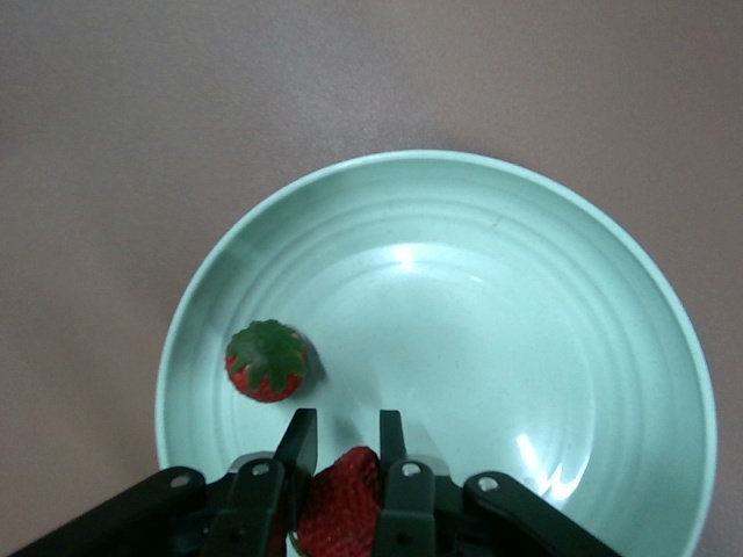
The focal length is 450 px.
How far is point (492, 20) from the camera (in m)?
0.182
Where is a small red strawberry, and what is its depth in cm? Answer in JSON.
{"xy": [343, 499], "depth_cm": 13.3}
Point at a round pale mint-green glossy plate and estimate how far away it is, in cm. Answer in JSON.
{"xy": [557, 325], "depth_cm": 17.4}
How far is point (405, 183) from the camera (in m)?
0.171
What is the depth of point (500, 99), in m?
0.182
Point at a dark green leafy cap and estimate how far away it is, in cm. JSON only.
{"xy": [268, 361], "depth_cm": 16.7}
